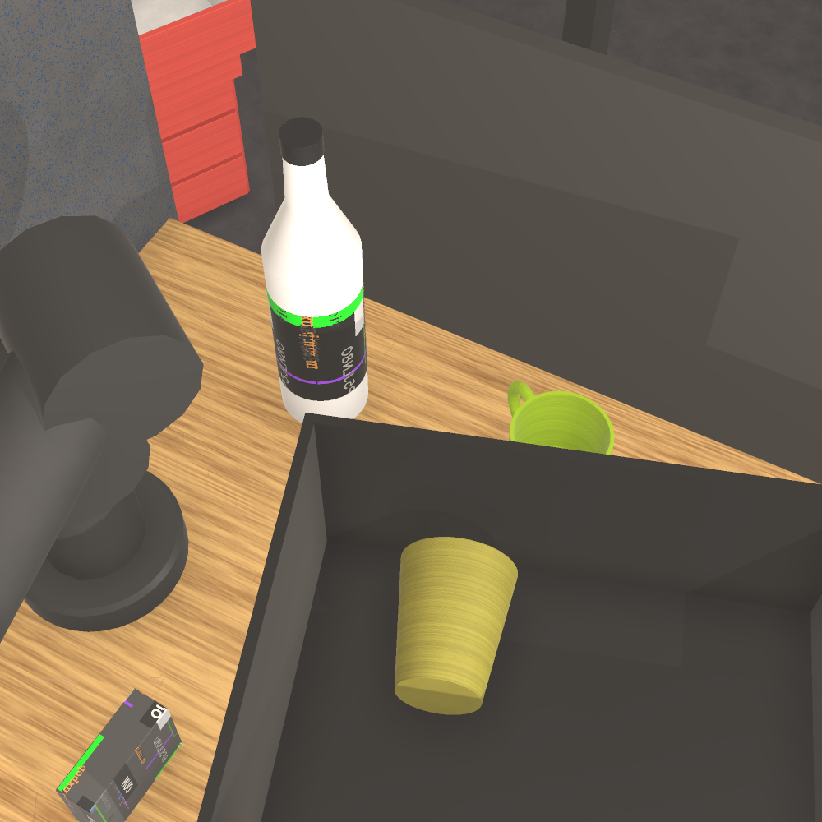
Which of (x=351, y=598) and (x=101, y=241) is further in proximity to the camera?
(x=351, y=598)

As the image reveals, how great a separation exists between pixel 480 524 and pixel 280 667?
0.611ft

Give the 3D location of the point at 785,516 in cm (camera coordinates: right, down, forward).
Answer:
(26.0, 7.3, 85.9)

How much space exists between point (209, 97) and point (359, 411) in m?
1.181

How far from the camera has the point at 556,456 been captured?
0.847m

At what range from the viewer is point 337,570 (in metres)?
0.983

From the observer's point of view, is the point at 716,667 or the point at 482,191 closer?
the point at 716,667

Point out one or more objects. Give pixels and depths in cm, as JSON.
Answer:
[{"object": "cup", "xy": [450, 622], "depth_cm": 86.9}, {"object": "bottle", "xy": [315, 286], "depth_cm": 91.5}]

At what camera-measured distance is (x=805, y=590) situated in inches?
36.87

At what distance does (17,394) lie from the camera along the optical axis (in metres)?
0.759

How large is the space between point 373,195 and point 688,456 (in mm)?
497

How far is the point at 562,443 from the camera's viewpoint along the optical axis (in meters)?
1.045

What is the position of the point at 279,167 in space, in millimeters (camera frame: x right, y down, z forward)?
(-149, -276, 1401)

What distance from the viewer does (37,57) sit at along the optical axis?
93.8 cm

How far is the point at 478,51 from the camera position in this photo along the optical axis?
1.132m

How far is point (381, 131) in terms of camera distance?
1275mm

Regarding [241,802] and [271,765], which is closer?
[241,802]

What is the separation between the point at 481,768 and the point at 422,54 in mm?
657
